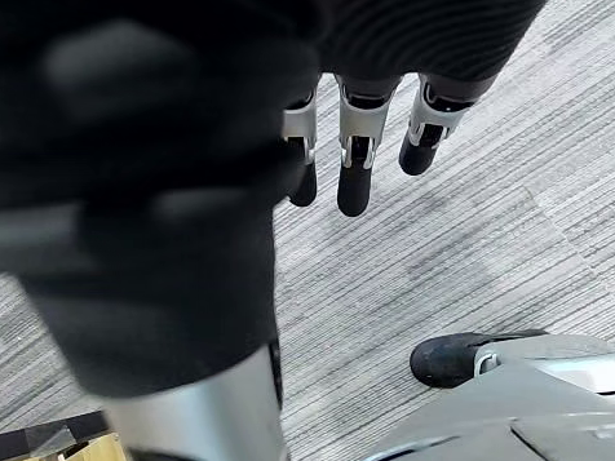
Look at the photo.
Pick the farther one: the carpeted floor at (x=545, y=131) or the surface at (x=114, y=404).
the carpeted floor at (x=545, y=131)

depth of the surface at (x=470, y=310)
(Unit: cm) Roughly is fine.
49 cm

Is the surface at (x=349, y=224) more in the foreground than the surface at (x=417, y=40)?
no

